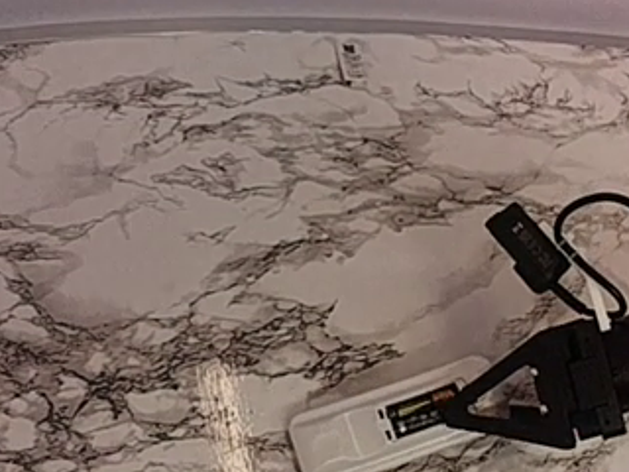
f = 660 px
**Question:** Hey, which is nearer the camera, the spot at (584, 71) or the spot at (262, 223)?
A) the spot at (584, 71)
B) the spot at (262, 223)
**Answer:** B

**Question:** Checking: how far is the spot at (258, 152) from my camera right now?
A) 51.6cm
B) 75.4cm
**Answer:** A

**Question:** Estimate the camera's range to the spot at (486, 445).
A) 117.3cm
B) 41.9cm
C) 70.1cm
**Answer:** B

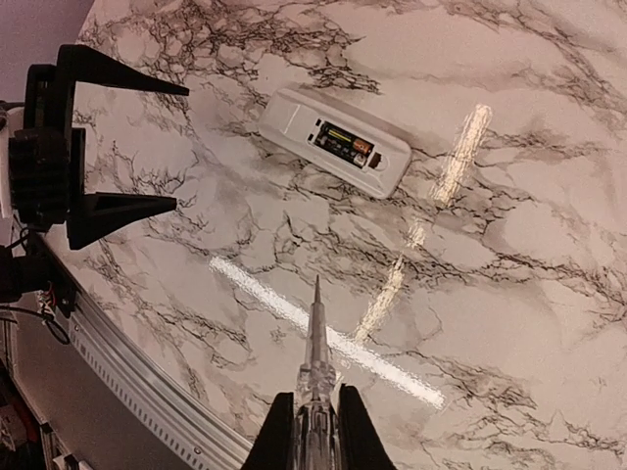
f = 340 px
**Question:** Hey, which is nearer the camera, the spot at (165, 339) or the spot at (298, 14)?
A) the spot at (165, 339)
B) the spot at (298, 14)
**Answer:** B

**Question:** Checking: how far is the spot at (492, 15) from my camera right now?
A) 21.9cm
B) 35.5cm
**Answer:** A

**Question:** Estimate the camera's range to the spot at (413, 360).
A) 26.4cm
B) 12.8cm
**Answer:** A

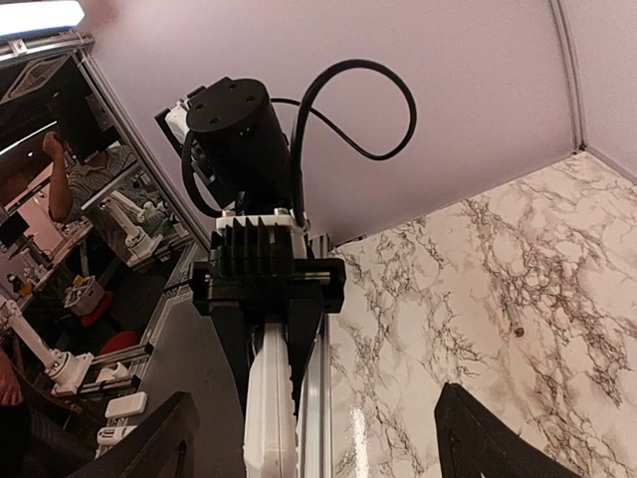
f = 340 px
**Question:** Hey, which is nearer the camera, the spot at (144, 370) or the spot at (259, 233)?
A) the spot at (144, 370)
B) the spot at (259, 233)
**Answer:** B

**Question:** Checking: how far is the spot at (30, 176) from my camera right now?
A) 72.8cm
B) 151.7cm
C) 315.8cm
**Answer:** C

**Question:** Estimate the camera's range to the spot at (486, 337).
A) 25.5cm
B) 44.9cm
**Answer:** B

